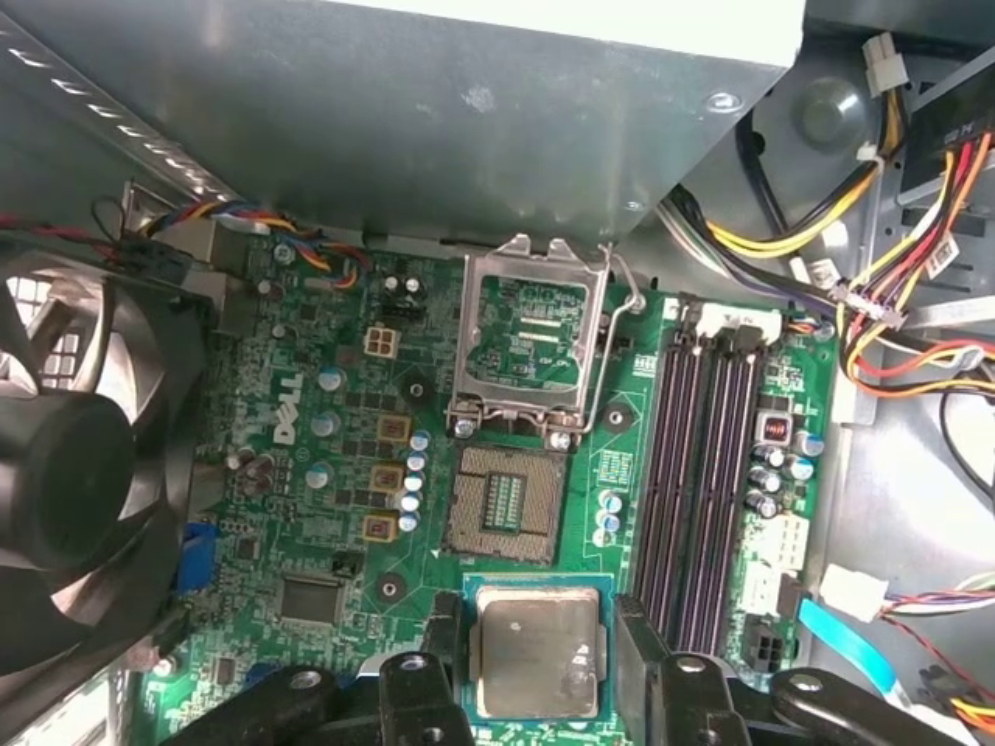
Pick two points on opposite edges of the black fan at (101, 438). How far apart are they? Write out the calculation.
Physical span ~ 9.4 cm
Opposite edges: (101, 271), (101, 667)
Span in pixels = 667 - 271 = 396 px
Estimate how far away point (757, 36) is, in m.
0.088
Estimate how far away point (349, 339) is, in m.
0.227
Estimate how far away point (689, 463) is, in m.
0.225
